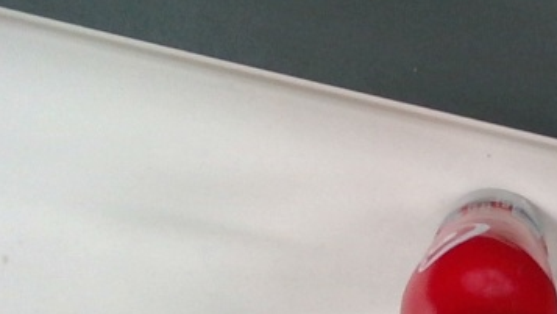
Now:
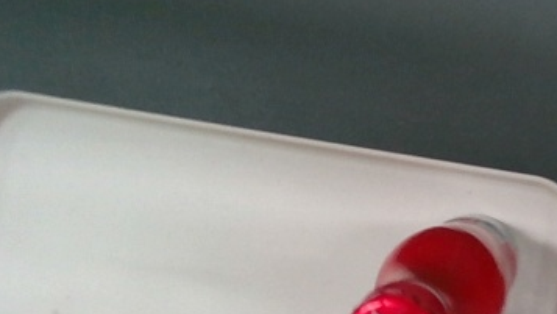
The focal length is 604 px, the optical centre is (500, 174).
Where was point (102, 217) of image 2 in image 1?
[62, 154]
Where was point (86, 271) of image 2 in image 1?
[42, 214]
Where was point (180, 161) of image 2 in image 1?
[156, 95]
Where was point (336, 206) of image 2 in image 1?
[334, 161]
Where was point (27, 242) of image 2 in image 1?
out of view
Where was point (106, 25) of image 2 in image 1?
out of view
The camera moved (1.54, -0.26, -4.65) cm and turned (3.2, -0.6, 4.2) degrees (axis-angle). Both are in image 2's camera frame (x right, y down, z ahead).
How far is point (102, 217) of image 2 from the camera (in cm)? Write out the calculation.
Same point in image 1: (62, 154)
Lens distortion: small
Corrected for the turn = (62, 154) rotated by (-3.2, 0.6, -4.2) degrees = (72, 219)
Disparity in x = 72 - 102 = -30 px
Pixels from centre = 72 - 500 = -428 px
Depth = (focal length * move right - pixels from centre * move ahead) / disparity = (604 * 1.54 - (-428) * (-4.65)) / (-30) = (930.16 - 1990.2) / (-30) = -1060.04 / (-30) = 35.3 cm
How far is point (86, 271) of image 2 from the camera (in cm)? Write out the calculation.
Same point in image 1: (42, 214)
Lens distortion: too large to triangulate
Depth by eye ≈ 35.9 cm
